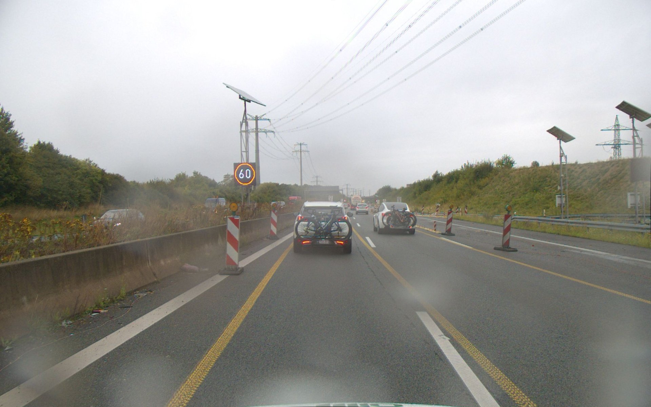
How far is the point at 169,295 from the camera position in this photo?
9.05 meters

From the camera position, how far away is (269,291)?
948 cm

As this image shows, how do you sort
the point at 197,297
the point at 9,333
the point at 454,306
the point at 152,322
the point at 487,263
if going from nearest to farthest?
the point at 9,333, the point at 152,322, the point at 454,306, the point at 197,297, the point at 487,263

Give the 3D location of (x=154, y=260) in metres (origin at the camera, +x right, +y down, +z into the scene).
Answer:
(-3.38, 1.10, 10.48)

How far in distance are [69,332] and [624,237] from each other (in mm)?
23351

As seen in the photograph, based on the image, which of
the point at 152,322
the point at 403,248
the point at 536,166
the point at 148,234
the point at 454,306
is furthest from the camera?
the point at 536,166

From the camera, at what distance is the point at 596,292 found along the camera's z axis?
32.3 ft

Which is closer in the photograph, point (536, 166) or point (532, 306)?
point (532, 306)

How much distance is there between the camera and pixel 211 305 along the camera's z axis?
26.8ft

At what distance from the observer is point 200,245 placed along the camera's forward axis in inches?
549

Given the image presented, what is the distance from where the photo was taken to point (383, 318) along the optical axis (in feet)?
24.1

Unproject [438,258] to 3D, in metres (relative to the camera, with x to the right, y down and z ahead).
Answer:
(3.09, 1.58, 15.65)

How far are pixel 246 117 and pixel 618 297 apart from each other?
2184 centimetres

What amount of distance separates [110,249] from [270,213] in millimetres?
19614

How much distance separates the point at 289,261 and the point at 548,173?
64.4 metres

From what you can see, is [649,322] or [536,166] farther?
[536,166]

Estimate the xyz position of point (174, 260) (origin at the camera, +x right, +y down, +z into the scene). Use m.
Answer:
(-3.32, 1.23, 11.65)

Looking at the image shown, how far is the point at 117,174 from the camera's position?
76458 millimetres

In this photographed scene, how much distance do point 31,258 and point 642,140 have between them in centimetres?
2836

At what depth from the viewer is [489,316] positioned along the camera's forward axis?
24.8 feet

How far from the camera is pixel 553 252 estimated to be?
58.2ft

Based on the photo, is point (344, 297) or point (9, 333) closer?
point (9, 333)

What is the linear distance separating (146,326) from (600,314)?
615 cm
